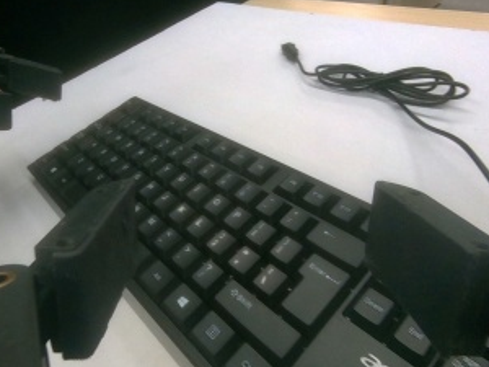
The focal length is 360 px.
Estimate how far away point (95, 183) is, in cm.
27.8
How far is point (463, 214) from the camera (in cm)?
20.8
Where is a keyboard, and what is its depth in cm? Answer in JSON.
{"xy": [256, 289], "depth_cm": 18.2}
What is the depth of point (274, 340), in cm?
16.1
